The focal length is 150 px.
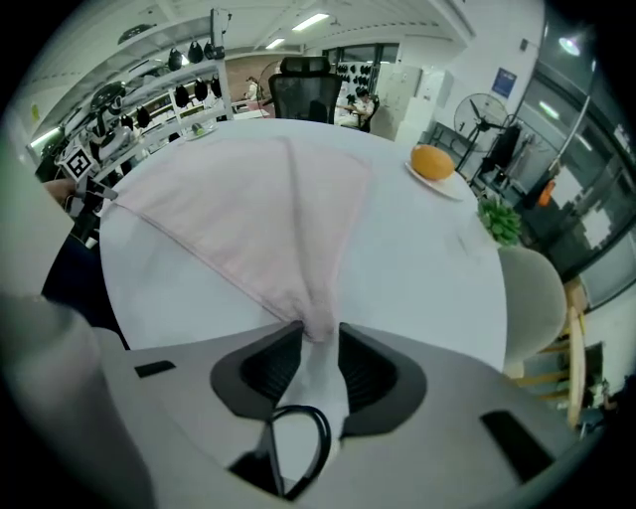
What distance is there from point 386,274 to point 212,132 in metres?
0.738

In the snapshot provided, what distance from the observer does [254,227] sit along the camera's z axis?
167mm

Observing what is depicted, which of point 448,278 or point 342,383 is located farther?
point 448,278

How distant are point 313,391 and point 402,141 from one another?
3405mm

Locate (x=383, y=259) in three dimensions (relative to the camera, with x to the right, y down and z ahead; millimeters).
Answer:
(68, 9, 152)

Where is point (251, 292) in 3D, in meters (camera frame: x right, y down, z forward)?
(-0.061, 0.037, 0.126)

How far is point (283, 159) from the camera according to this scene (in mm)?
260

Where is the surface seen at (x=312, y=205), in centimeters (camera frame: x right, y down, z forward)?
(-0.9, -6.0, 19.0)

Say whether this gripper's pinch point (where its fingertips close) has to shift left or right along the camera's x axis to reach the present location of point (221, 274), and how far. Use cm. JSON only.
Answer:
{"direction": "left", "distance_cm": 9.1}

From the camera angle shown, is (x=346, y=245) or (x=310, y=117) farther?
(x=310, y=117)

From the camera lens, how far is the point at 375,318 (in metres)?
0.120

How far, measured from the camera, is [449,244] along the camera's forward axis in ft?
0.554

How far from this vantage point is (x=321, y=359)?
0.334 feet

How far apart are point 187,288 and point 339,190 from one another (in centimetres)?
22.7

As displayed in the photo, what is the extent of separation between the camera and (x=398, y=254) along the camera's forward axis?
0.511ft

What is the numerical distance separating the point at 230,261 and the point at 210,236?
0.171ft

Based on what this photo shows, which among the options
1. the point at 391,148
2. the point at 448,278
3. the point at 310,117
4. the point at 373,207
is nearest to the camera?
the point at 448,278

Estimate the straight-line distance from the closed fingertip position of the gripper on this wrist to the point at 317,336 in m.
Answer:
0.023

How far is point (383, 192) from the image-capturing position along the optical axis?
0.708ft

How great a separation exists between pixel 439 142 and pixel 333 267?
3388 millimetres

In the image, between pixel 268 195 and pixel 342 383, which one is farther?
pixel 268 195

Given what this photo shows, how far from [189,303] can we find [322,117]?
132.3 cm

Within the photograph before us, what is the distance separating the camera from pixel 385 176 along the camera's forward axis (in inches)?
9.61

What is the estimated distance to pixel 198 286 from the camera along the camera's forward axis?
0.125 meters

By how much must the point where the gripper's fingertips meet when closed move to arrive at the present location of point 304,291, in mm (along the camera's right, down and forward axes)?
(-6, -17, 23)

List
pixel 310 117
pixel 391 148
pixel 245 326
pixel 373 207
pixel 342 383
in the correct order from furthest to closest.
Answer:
pixel 310 117
pixel 391 148
pixel 373 207
pixel 245 326
pixel 342 383

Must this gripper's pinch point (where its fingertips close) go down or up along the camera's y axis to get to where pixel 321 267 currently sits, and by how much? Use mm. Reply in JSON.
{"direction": "up", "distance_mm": 37}
